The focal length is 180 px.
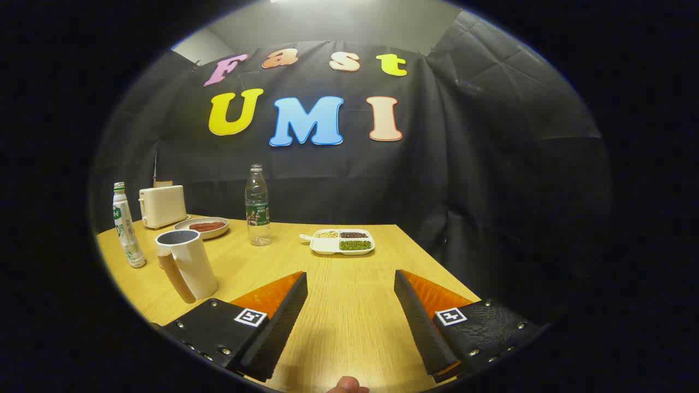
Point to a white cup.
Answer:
(188, 264)

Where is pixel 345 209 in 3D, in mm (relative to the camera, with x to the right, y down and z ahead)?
(-42, 33, 804)

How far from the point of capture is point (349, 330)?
0.158 m

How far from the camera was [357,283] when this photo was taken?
0.894 ft

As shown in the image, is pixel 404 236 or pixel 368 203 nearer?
pixel 404 236

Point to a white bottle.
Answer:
(128,226)

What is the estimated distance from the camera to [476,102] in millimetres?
610

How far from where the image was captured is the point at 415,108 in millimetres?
765

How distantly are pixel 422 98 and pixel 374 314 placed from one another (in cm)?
103.6

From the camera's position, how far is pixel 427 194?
0.819 meters

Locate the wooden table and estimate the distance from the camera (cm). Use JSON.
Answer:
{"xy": [350, 316], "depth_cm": 18.6}

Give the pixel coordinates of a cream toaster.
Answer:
(161, 205)

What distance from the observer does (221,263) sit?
273 millimetres

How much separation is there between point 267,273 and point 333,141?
2.212 feet

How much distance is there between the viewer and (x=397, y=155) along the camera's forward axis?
2.614 ft

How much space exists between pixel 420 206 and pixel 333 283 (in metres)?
0.676

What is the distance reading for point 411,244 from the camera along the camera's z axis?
0.458m

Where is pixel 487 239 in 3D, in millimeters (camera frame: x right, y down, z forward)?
(596, 188, 629)

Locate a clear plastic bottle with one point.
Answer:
[258,204]

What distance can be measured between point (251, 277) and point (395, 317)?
24.6cm

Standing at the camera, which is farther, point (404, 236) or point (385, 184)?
point (385, 184)
